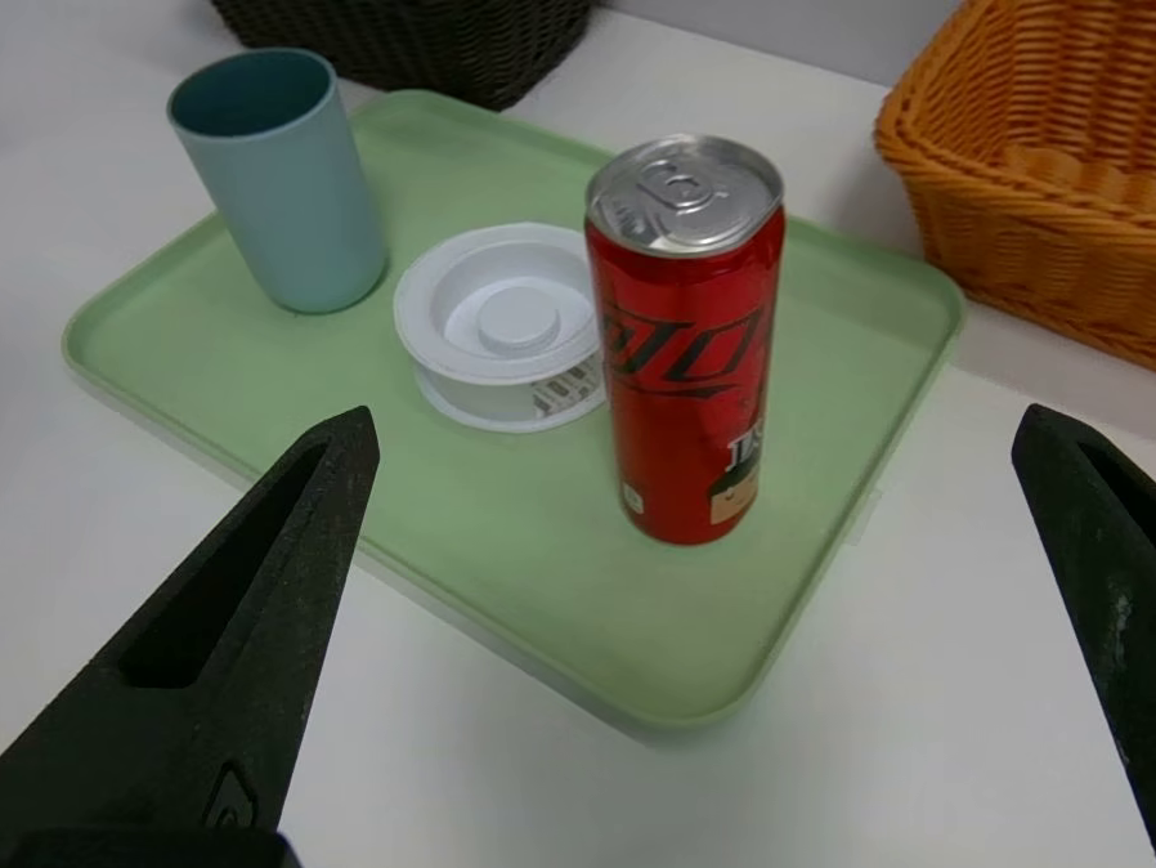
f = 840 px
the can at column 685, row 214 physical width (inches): 2
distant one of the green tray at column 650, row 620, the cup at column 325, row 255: cup
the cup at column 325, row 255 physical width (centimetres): 7
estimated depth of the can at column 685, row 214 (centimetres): 23
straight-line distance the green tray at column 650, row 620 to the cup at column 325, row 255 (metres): 0.23
